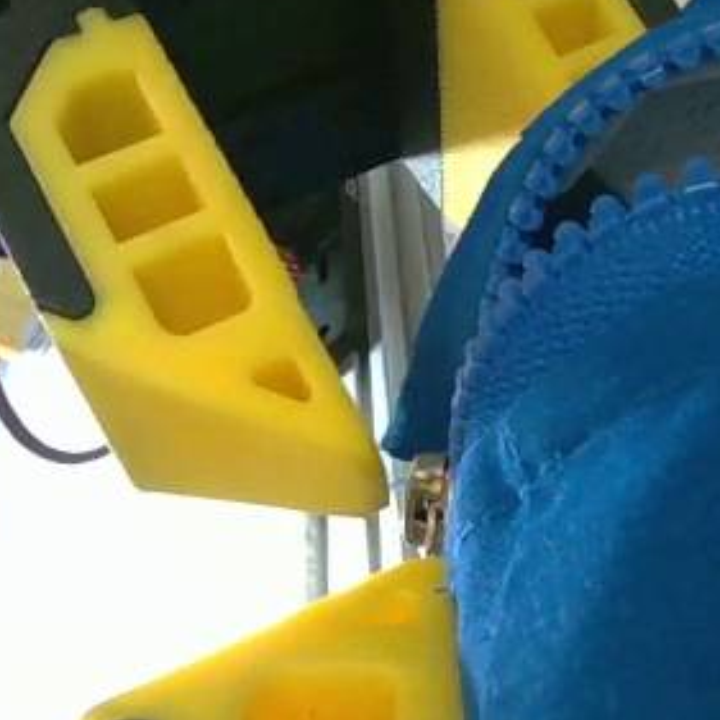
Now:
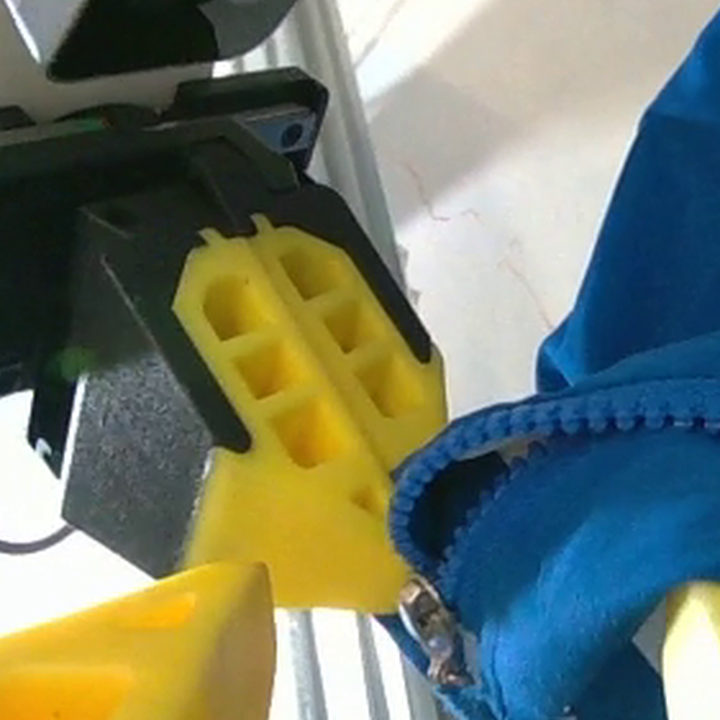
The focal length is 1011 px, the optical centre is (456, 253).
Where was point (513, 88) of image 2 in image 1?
hidden
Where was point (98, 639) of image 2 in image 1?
on the gripper
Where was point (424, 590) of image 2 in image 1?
moved
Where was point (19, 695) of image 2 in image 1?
on the gripper
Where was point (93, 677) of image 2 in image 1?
on the gripper
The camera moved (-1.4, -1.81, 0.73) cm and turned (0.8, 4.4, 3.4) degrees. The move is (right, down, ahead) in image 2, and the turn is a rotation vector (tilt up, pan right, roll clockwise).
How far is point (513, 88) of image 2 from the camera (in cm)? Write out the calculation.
Match in image 1: hidden, so can't triangulate
Estimated depth ≈ 36.8 cm
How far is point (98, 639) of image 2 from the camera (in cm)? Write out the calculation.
Match in image 1: it moves with the camera, so can't triangulate
Estimated depth ≈ 7.5 cm
